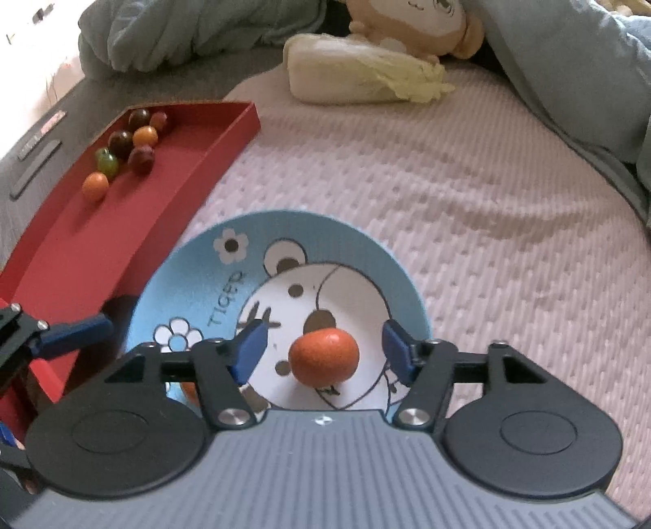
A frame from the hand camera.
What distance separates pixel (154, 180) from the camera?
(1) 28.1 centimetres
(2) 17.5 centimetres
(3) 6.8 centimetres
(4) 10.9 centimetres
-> (1) 28.1 centimetres
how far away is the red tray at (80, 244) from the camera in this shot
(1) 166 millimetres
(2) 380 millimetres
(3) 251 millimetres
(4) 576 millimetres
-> (3) 251 millimetres
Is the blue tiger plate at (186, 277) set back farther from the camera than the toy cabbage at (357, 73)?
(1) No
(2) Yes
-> (1) No
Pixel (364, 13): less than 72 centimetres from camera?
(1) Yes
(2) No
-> (1) Yes
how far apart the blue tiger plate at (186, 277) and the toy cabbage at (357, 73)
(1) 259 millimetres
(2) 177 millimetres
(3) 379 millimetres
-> (1) 259 millimetres
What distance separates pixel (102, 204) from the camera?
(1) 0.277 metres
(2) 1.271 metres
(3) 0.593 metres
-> (1) 0.277 metres
